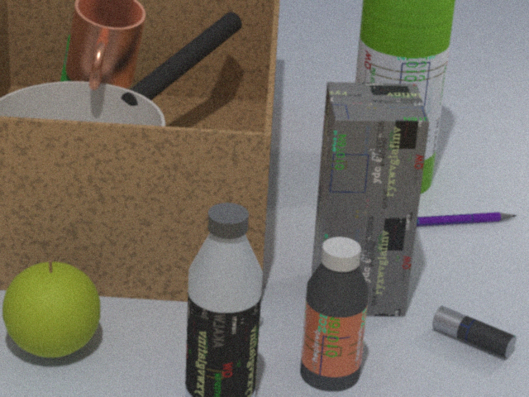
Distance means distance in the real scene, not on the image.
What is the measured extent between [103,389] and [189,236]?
0.512ft

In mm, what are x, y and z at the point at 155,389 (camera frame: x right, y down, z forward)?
(-87, 154, 1136)

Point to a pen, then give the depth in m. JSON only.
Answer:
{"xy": [462, 218], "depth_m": 1.377}

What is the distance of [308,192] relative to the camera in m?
1.42

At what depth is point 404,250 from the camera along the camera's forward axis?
1206mm

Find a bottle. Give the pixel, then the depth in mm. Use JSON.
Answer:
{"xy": [335, 318], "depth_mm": 1109}

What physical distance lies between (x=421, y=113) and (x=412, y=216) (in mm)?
91

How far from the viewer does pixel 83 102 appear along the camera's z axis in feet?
4.58

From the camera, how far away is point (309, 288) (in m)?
1.12

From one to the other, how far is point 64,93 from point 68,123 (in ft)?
0.78

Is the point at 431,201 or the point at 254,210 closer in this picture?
the point at 254,210

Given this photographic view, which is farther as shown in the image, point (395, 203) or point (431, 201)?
point (431, 201)

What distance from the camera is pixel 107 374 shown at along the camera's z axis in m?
1.15

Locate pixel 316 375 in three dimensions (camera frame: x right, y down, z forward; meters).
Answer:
(0.042, 0.142, 1.141)

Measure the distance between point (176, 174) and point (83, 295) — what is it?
12.8 centimetres

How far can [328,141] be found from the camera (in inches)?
46.42

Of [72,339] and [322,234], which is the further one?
[322,234]

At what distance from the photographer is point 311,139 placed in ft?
4.98

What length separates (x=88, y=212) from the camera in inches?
47.27
